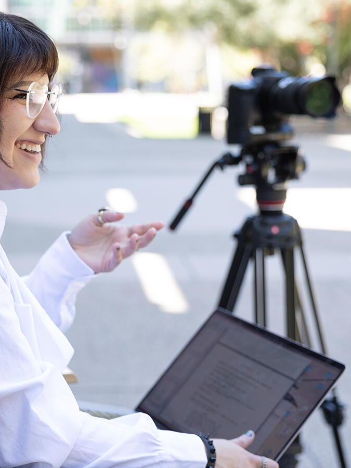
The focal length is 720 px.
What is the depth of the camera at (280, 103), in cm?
240.2
